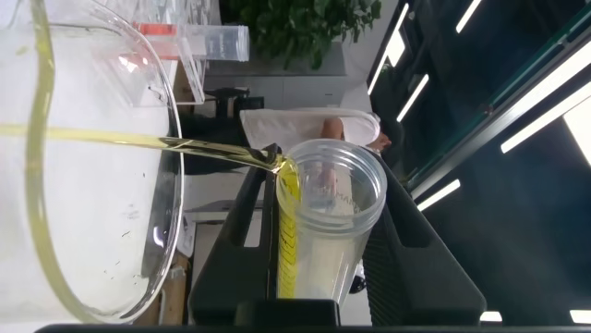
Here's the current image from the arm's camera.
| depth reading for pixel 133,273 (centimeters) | 30.6 |
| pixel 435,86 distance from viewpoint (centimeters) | 401.0 |
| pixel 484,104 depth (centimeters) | 295.5 |
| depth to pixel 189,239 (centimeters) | 202.1 |
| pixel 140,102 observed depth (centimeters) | 32.6 |
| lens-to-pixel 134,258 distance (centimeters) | 30.9 |
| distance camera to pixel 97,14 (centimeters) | 25.3 |
